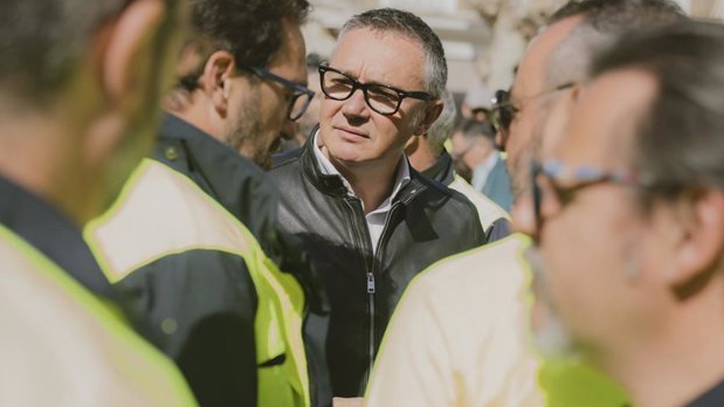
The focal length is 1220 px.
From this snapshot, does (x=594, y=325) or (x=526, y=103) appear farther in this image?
(x=526, y=103)

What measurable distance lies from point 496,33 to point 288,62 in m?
19.4

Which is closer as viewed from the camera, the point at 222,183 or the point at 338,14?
the point at 222,183

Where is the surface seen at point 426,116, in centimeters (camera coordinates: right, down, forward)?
(23, -31, 435)

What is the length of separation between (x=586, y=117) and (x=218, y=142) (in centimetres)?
110

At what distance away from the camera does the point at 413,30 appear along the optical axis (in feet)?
13.8

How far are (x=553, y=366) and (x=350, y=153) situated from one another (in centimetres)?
201

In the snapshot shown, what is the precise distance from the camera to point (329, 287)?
374 centimetres

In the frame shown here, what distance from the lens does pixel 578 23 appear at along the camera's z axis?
8.32 feet

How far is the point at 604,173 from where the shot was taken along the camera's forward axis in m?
1.67

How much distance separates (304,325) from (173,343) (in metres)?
1.31

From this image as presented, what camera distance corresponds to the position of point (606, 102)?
171 centimetres

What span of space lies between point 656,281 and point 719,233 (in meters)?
0.11

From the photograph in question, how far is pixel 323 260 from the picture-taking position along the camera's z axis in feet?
12.6

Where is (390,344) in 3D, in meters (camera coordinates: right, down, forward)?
(0.05, 0.26, 2.24)

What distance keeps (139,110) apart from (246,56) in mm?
1534

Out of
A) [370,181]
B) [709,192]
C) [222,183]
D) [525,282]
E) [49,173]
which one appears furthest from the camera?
[370,181]

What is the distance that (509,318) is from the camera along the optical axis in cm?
215

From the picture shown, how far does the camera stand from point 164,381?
1.14 metres

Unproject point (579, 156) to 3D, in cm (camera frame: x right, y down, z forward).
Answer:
(31, -7, 172)

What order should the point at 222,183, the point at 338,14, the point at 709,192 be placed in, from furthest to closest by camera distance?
the point at 338,14, the point at 222,183, the point at 709,192

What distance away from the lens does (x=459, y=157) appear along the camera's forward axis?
9.29 metres
